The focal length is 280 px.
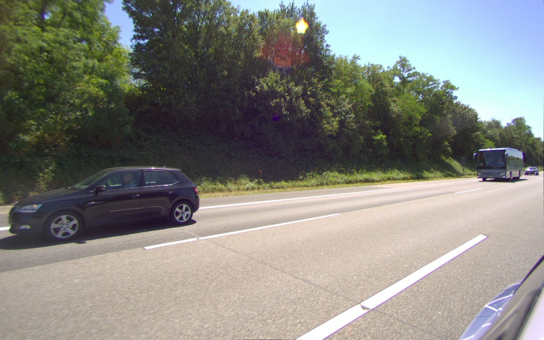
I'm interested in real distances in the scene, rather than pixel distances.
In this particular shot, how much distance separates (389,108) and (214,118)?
24647 millimetres

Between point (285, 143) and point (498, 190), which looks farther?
point (285, 143)

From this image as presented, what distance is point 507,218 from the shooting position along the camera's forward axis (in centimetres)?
801

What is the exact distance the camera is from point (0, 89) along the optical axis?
12.6 m

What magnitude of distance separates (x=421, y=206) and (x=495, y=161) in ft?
93.0

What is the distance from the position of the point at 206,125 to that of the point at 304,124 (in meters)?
8.99

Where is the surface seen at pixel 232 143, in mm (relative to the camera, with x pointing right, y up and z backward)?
(-2875, 1801, -22321)

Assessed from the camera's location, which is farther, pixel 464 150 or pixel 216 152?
pixel 464 150

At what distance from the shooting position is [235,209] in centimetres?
967

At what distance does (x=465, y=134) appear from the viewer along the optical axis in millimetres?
58509

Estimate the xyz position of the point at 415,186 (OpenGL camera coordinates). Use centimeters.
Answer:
(1060, -140, -2029)

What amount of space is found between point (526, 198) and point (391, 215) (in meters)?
9.44

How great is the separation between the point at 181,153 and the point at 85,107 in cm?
586

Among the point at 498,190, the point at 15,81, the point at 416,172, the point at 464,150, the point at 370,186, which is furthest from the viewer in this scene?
the point at 464,150

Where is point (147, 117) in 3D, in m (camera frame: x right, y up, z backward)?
(-9.03, 3.53, -21.04)

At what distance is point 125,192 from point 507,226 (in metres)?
9.18

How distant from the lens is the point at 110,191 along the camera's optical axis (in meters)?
6.16

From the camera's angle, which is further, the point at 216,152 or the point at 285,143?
the point at 285,143

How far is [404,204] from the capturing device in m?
10.8

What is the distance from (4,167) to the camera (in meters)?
12.5

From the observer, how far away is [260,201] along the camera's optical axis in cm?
1202

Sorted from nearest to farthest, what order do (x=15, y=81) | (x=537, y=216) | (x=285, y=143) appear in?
1. (x=537, y=216)
2. (x=15, y=81)
3. (x=285, y=143)

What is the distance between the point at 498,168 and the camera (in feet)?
96.3
